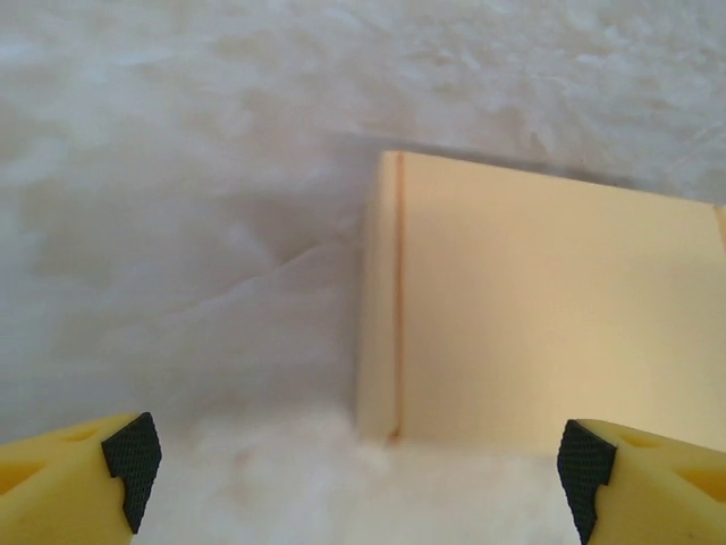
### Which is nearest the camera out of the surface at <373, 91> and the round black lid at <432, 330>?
Not in view

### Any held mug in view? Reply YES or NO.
NO

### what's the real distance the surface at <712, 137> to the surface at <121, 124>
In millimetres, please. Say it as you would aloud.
Three hundred twenty-seven millimetres

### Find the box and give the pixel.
<545, 317>

